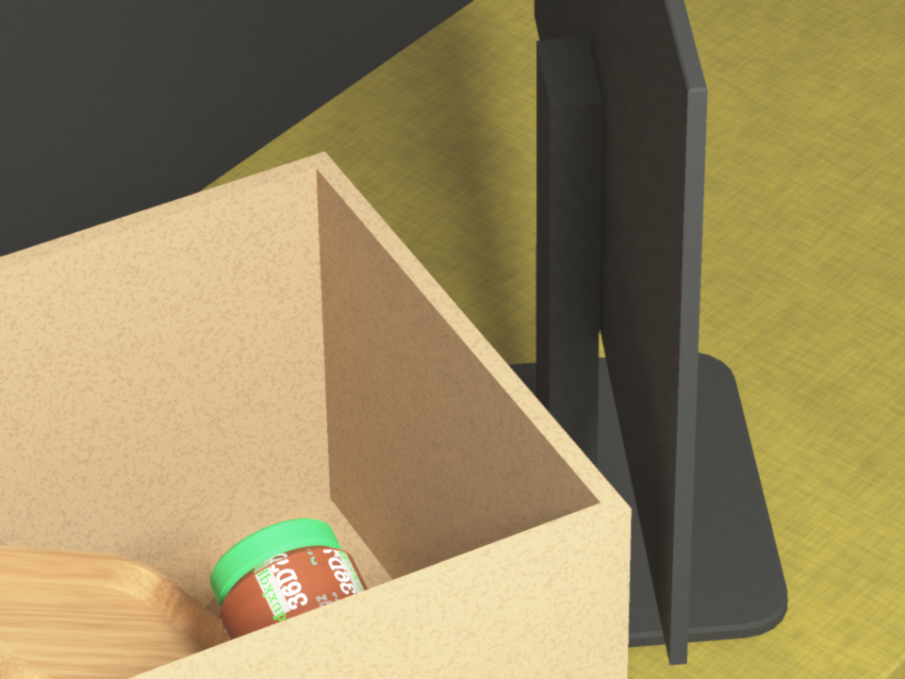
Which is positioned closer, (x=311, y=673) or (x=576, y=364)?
(x=311, y=673)

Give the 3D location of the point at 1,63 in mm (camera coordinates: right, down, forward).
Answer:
(-290, -177, 2522)

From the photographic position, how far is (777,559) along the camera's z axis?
6.581 feet

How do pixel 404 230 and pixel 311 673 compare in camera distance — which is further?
pixel 404 230

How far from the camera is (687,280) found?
64.14 inches

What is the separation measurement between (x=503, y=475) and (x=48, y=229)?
34.43 inches

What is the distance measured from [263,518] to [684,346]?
1.460 ft

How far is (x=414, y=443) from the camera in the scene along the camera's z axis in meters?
1.916

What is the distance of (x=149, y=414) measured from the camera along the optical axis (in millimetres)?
1959

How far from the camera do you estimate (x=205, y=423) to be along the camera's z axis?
198.2 centimetres

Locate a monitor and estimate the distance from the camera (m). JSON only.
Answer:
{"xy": [646, 318], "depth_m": 1.761}

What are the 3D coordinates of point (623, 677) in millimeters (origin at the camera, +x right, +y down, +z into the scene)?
(78, 154, 1788)

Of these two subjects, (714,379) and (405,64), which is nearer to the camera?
(714,379)

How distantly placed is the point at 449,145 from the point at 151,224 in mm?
439

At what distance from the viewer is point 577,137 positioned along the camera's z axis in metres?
1.866

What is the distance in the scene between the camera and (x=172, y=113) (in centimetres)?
269.0

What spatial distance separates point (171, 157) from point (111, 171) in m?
0.061

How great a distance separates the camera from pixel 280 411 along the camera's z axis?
2002 mm
